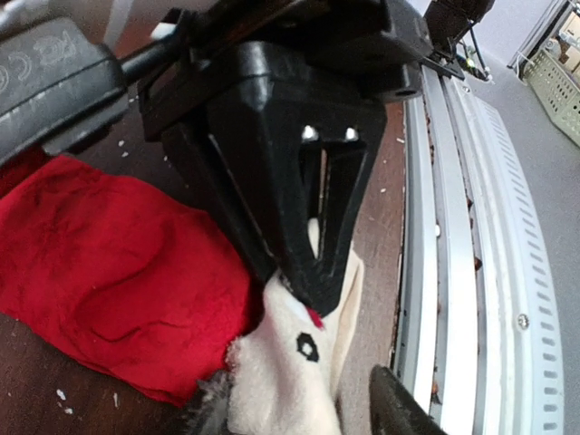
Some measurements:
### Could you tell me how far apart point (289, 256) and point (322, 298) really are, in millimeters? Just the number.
23

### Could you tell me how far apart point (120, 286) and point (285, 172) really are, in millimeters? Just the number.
74

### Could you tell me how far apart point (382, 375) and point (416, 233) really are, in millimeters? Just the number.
98

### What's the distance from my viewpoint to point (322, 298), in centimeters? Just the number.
10.0

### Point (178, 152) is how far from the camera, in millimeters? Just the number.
91

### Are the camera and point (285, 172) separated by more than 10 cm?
No

